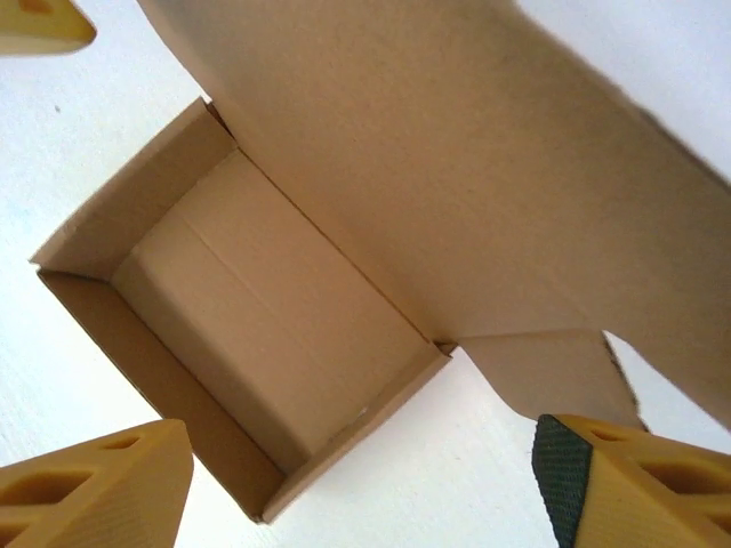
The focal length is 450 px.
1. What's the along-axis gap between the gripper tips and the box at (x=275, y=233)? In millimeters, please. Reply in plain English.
Ignoring sideways offset, the box is ahead of the fingertips along the tool axis by 136 mm.
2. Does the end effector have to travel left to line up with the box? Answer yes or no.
Yes.
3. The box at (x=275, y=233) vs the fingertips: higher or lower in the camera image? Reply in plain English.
In the camera image, the box at (x=275, y=233) appears higher than the fingertips.
